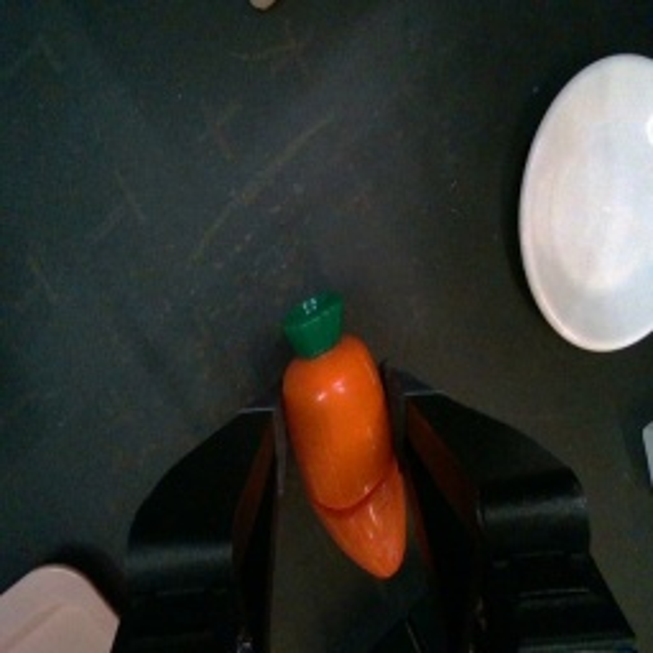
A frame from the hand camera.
Prompt: Give a pixel on a small white round plate, and its distance along the optical axis in inches.
Response: <600, 200>, 7.4 in

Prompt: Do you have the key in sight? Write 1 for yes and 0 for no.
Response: 0

Prompt: So how far away from us is the point at <417, 105> in this picture?
Response: Maybe 6.5 in.

